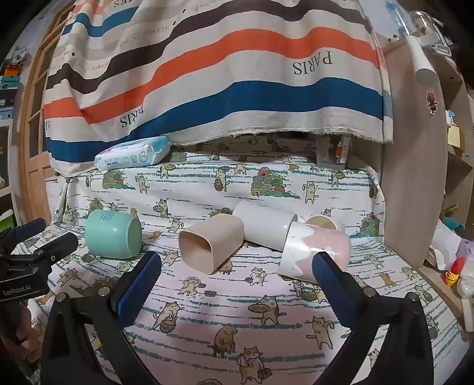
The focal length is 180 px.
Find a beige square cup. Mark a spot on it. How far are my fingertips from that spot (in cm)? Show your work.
Where the fingertips would meet: at (238, 250), depth ≈ 12.9 cm
Beige square cup: at (226, 230), depth ≈ 29.3 cm
Forward = object depth − fingertip depth = 29.3 − 12.9 = 16.4 cm
Right of the fingertips ≈ -1.9 cm
Down from the fingertips ≈ 1.3 cm
Straight-line distance = √(forward² + right² + down²) = √(16.4² + (-1.9)² + 1.3²) = 16.6 cm
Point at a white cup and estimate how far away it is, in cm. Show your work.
Pixel: (265, 225)
Opposite edges: (257, 244), (267, 207)
Apparent span = √((267 − 257)² + (244 − 207)²) = 38 px
True span ≈ 7.3 cm
Depth = focal length × true span ÷ apparent span = 180 × 7.3 ÷ 38 = 34.6 cm
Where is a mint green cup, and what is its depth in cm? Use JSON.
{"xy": [112, 233], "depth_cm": 24.7}
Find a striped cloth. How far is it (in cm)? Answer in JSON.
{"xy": [193, 71], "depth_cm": 35.0}
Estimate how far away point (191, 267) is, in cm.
28.3
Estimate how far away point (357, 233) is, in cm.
39.6
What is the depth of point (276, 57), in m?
0.301
